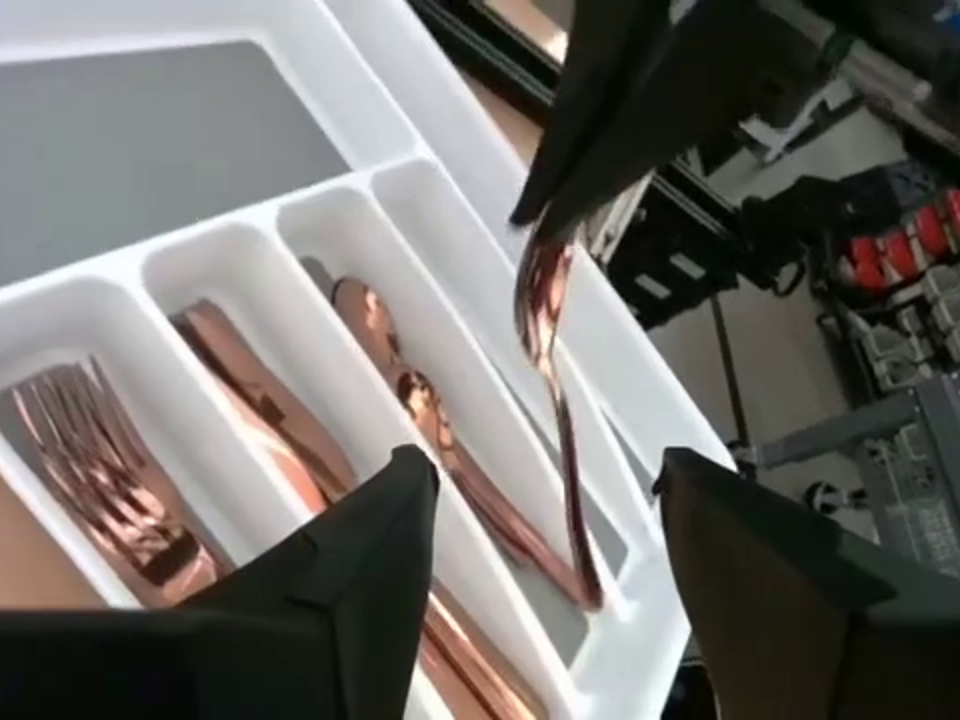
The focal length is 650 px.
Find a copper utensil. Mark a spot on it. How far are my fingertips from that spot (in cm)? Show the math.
Where the fingertips would meet: at (549, 479), depth ≈ 11.0 cm
Copper utensil: at (361, 309), depth ≈ 28.5 cm
Forward = object depth − fingertip depth = 28.5 − 11.0 = 17.5 cm
Right of the fingertips ≈ -6.7 cm
Down from the fingertips ≈ -4.4 cm
Distance = √(forward² + right² + down²) = √(17.5² + (-6.7)² + (-4.4)²) = 19.2 cm
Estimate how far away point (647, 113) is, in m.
0.156
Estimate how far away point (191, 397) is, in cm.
20.9
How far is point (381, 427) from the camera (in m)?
0.259
